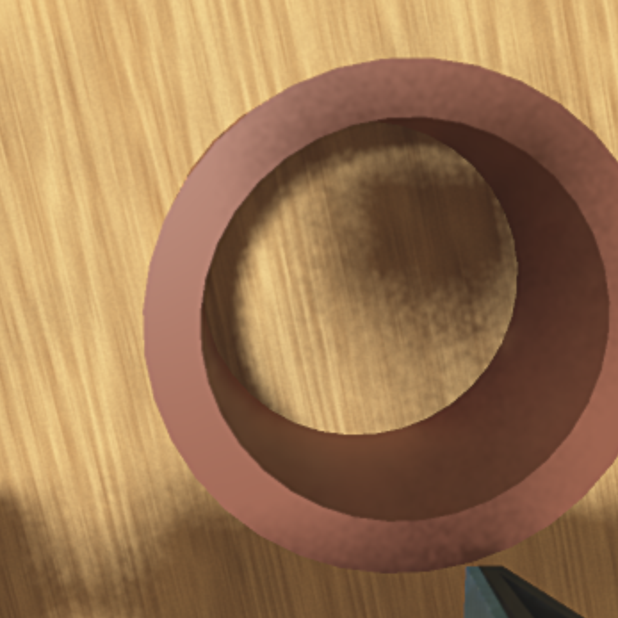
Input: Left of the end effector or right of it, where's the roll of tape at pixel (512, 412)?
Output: right
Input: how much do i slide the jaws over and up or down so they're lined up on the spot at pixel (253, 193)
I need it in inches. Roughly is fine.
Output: 1 right / 3 up
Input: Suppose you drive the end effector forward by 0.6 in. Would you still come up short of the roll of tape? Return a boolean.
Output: true
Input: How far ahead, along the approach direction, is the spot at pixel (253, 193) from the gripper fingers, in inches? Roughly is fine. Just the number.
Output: 2
